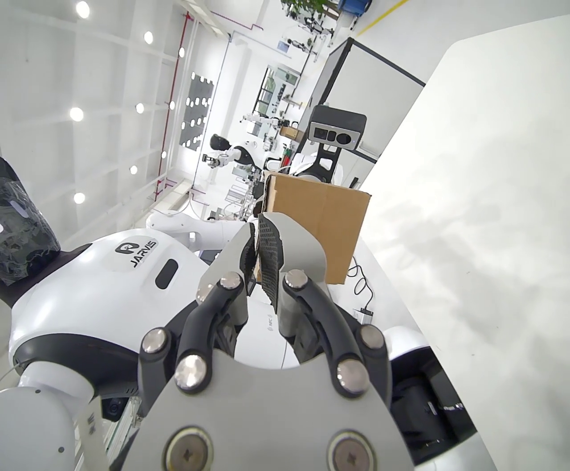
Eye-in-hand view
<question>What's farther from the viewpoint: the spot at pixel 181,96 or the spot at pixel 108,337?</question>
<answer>the spot at pixel 181,96</answer>
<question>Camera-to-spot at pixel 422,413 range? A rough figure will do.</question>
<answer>672 mm</answer>
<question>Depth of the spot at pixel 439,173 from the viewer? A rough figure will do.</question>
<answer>473 mm</answer>
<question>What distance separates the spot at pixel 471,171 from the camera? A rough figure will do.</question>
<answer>397 mm</answer>
